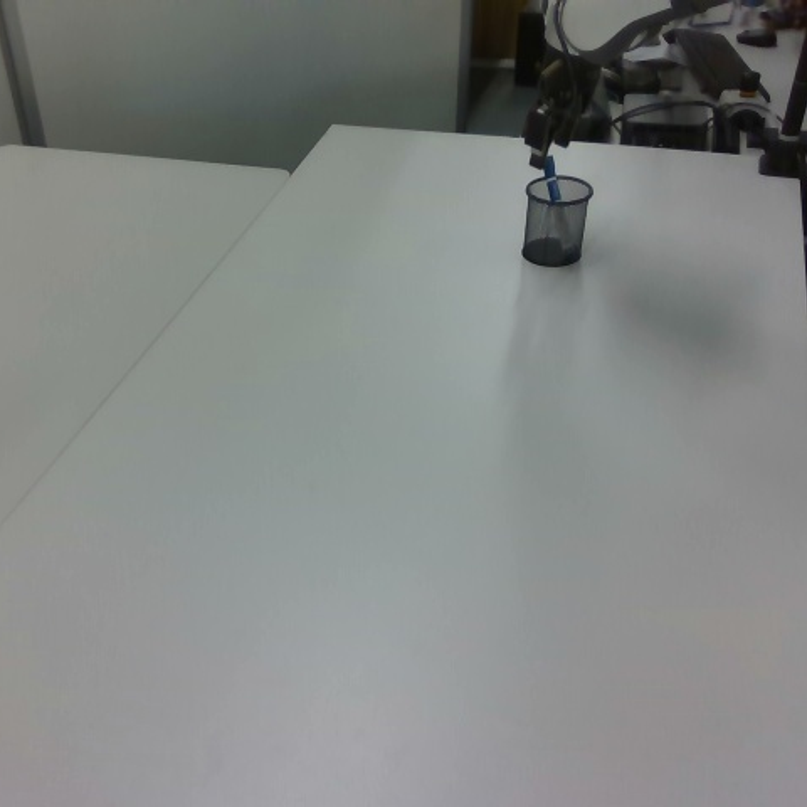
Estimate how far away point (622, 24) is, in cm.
111.0
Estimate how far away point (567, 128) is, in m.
1.441
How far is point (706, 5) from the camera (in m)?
1.042
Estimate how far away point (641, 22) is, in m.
1.097
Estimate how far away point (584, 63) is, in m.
1.300
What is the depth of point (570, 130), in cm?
143.9
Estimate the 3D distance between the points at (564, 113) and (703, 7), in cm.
32.4
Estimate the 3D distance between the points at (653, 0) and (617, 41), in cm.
6.0
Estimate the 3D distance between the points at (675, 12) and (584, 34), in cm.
10.4
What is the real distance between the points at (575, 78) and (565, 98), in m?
0.042
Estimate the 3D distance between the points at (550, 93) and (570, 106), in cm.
3.7
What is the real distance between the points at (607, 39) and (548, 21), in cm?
18.3
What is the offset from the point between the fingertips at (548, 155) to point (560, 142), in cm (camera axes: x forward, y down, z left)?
1.3, -2.2, -2.0
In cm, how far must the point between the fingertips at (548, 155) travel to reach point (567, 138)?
3.6
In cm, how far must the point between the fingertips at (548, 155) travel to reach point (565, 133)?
3.9
